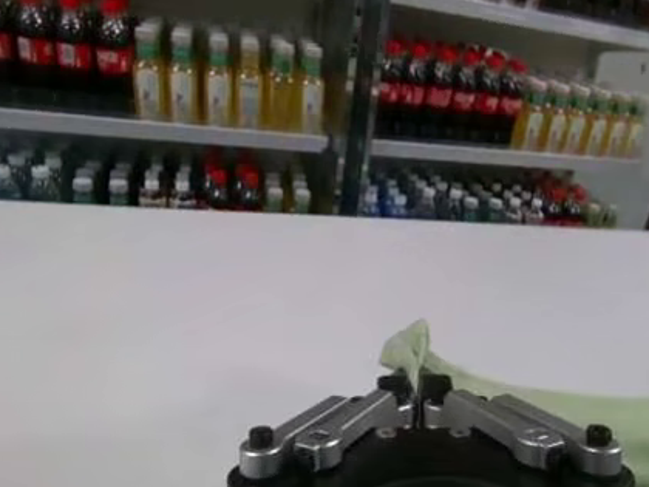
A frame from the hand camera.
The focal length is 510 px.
Question: What is the depth separation between point (136, 478) and point (501, 347), the farther of the two?
[A] 0.216 meters
[B] 0.130 meters
Answer: B

Question: Please tell me whether point (558, 215) or point (74, 447) is farther from the camera.
[A] point (74, 447)
[B] point (558, 215)
Answer: B

Question: Depth to point (62, 81), please.
[A] 1.139 meters
[B] 0.774 meters
[C] 0.526 meters
Answer: A

Question: Give the depth of point (606, 167) relative to the camera.
[A] 1.424 meters
[B] 2.083 meters
Answer: A

Question: Given 3 meters, is point (305, 156) nearer the camera than that?
[A] No
[B] Yes
Answer: B

Question: How far apart are point (62, 81) and point (501, 347) in real space, point to point?
[A] 1.100 meters
[B] 0.768 meters
Answer: A

